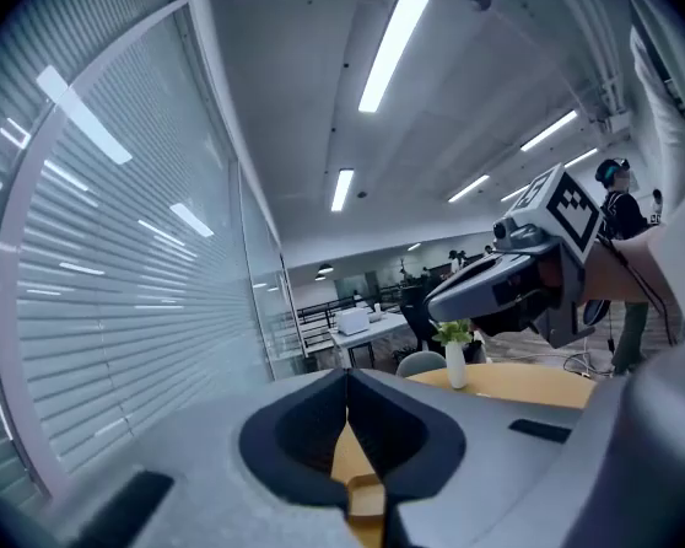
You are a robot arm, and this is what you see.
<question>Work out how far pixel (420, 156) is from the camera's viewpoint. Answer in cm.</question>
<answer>~353.8 centimeters</answer>
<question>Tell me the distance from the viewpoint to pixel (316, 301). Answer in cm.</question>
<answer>~589.0 centimeters</answer>
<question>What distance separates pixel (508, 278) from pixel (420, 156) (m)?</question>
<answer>~4.580 meters</answer>
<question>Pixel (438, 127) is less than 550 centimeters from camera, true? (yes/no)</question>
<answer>yes</answer>
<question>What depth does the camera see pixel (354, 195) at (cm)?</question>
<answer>~478.2 centimeters</answer>
